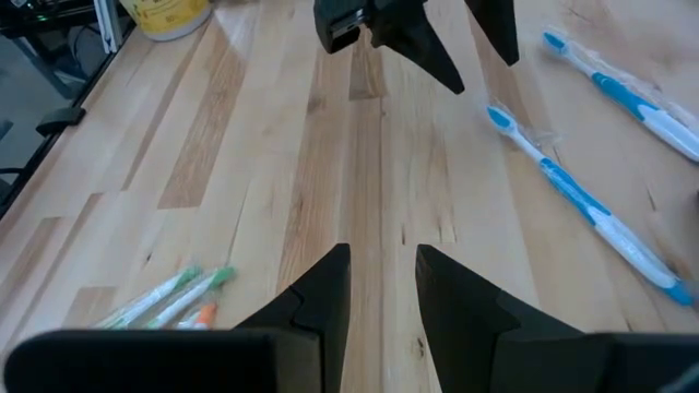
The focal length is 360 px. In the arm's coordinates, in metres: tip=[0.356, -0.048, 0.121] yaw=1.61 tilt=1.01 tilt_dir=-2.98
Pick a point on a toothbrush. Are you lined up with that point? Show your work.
Toothbrush: at (605, 223)
Where the gripper would land if lowered straight down: (409, 356)
Offset right in the picture: about 0.133 m
Offset up in the picture: about 0.071 m
Picture right, in the arm's axes = (cos(yaw), sin(yaw)) = (cos(1.61), sin(1.61)) = (-0.039, 0.999)
Picture up, in the arm's axes = (-sin(yaw), cos(yaw)) = (-0.999, -0.039)
Move = offset right * picture right + offset up * picture up = 0.133 * (-0.039, 0.999) + 0.071 * (-0.999, -0.039) = (-0.076, 0.130) m
New position = tip + move = (0.356, -0.048) + (-0.076, 0.130) = (0.280, 0.082) m
Distance to move = sqrt((-0.076)^2 + 0.130^2) = 0.151 m
Lined up (within 0.02 m)? 0.151 >= 0.02, so no
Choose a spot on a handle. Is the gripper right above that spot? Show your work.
Handle: at (615, 91)
Where the gripper would land if lowered straight down: (409, 356)
Offset right in the picture: about 0.186 m
Offset up in the picture: about 0.190 m
Picture right, in the arm's axes = (cos(yaw), sin(yaw)) = (cos(1.61), sin(1.61)) = (-0.039, 0.999)
Picture up, in the arm's axes = (-sin(yaw), cos(yaw)) = (-0.999, -0.039)
Move = offset right * picture right + offset up * picture up = 0.186 * (-0.039, 0.999) + 0.190 * (-0.999, -0.039) = (-0.197, 0.178) m
New position = tip + move = (0.356, -0.048) + (-0.197, 0.178) = (0.159, 0.130) m
Distance to move = sqrt((-0.197)^2 + 0.178^2) = 0.266 m
Lined up (within 0.02 m)? 0.266 >= 0.02, so no
